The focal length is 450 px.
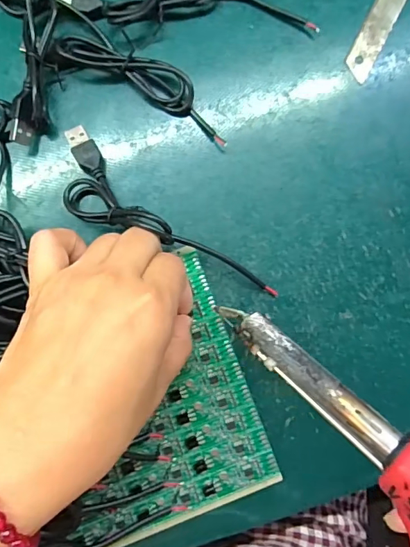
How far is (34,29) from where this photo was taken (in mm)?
263

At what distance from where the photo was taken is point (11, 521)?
165 millimetres

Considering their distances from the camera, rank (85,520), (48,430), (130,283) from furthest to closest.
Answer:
(85,520), (130,283), (48,430)

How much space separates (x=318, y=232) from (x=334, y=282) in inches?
1.26

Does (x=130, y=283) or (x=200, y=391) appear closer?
(x=130, y=283)

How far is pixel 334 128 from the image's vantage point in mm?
277

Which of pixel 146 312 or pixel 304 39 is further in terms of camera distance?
pixel 304 39

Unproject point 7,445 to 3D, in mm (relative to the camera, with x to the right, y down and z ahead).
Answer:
(-74, 64, 172)

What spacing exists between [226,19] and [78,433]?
9.92 inches

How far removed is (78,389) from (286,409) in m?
0.133

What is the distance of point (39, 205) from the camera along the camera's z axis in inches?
10.65

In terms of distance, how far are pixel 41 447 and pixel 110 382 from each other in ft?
0.109

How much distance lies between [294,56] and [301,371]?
19.3 cm

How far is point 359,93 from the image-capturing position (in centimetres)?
27.8

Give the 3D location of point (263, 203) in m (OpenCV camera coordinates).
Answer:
(0.036, -0.043, 0.275)

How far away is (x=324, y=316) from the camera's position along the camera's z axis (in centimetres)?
26.9

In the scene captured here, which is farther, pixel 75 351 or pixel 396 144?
pixel 396 144

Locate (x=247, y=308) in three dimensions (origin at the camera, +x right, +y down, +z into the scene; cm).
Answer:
(2.5, 2.1, 26.9)

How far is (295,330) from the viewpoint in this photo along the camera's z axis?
0.269m

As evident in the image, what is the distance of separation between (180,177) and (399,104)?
0.471ft

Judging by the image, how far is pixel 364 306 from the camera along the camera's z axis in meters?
0.270

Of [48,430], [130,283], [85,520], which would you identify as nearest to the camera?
[48,430]

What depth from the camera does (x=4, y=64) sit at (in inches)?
10.81
